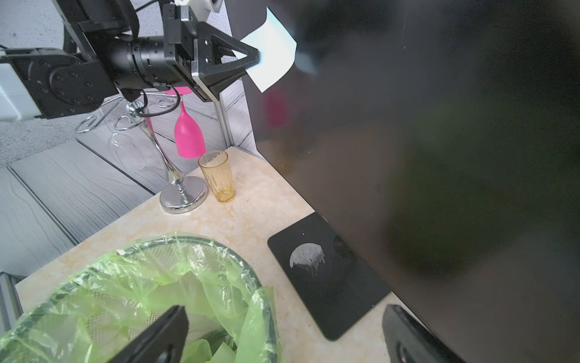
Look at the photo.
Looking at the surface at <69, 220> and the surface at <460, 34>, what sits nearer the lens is the surface at <460, 34>.
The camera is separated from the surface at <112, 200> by 613 millimeters.
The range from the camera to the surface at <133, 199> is 653 millimeters.
